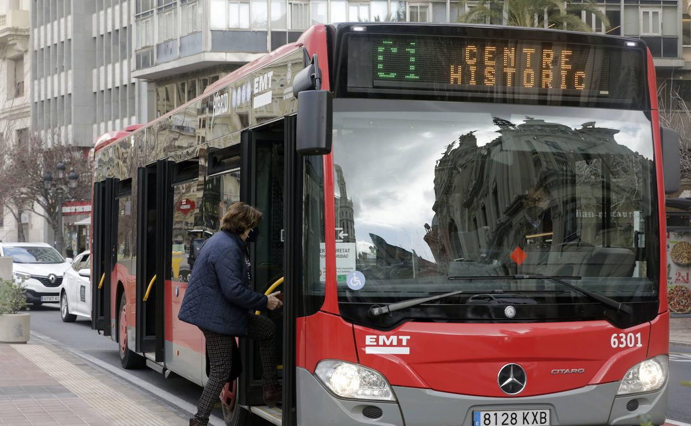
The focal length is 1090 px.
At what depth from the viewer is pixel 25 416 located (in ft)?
30.3

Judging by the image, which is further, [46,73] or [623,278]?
[46,73]

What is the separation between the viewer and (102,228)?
607 inches

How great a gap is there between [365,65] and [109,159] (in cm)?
867

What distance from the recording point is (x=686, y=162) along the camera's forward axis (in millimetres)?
31375

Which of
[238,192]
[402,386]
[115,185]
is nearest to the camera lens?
[402,386]

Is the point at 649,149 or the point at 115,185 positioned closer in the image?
the point at 649,149

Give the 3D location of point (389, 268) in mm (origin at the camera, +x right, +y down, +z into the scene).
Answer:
(258, 326, 6359)

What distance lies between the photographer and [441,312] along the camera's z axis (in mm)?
6312

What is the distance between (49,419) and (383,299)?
13.2 feet

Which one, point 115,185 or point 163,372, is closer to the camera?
point 163,372

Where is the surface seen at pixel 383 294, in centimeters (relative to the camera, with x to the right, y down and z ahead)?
(22, 47, 634)

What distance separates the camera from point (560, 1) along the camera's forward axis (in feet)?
107

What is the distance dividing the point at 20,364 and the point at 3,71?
6033 cm

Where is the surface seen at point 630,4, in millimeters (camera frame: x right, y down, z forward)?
(12218, -8965, 46562)

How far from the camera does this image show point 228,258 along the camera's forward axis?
295 inches

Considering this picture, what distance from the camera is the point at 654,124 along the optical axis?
22.7 feet

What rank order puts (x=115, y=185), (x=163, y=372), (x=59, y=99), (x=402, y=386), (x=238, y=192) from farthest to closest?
(x=59, y=99) → (x=115, y=185) → (x=163, y=372) → (x=238, y=192) → (x=402, y=386)

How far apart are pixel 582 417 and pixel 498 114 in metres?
1.89

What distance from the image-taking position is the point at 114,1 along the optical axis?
215 feet

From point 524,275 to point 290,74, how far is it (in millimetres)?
2078

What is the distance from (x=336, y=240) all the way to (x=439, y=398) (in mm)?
1100

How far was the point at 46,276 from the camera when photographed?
2619 cm
